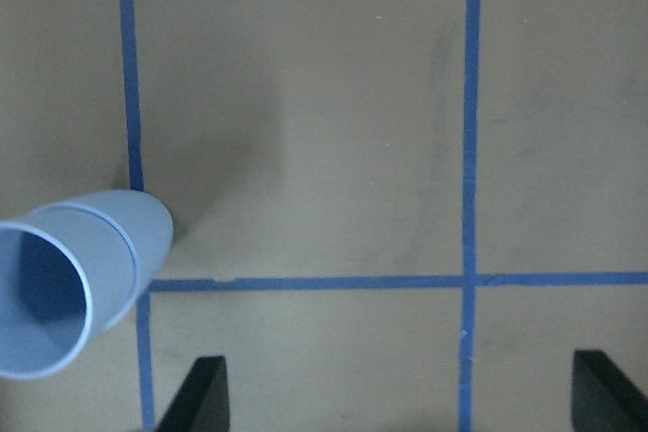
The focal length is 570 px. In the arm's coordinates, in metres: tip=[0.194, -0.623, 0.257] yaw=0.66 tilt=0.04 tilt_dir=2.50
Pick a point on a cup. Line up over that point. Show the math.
Cup: pixel (52, 274)
Spot straight below the gripper: (376, 215)
Gap right in the picture ~ -0.203 m
Gap up in the picture ~ -0.021 m
Picture right, in the arm's axes = (cos(yaw), sin(yaw)) = (cos(0.66), sin(0.66)) = (0.790, 0.613)
Picture up, in the arm's axes = (-sin(yaw), cos(yaw)) = (-0.613, 0.790)
Move = gap right * picture right + gap up * picture up = -0.203 * (0.790, 0.613) + (-0.021) * (-0.613, 0.790) = (-0.147, -0.141) m
New position = tip + move = (0.194, -0.623) + (-0.147, -0.141) = (0.047, -0.764) m
Distance to move = sqrt((-0.147)**2 + (-0.141)**2) = 0.204 m
Lined up before moving (within 0.02 m)? 0.204 >= 0.02, so no
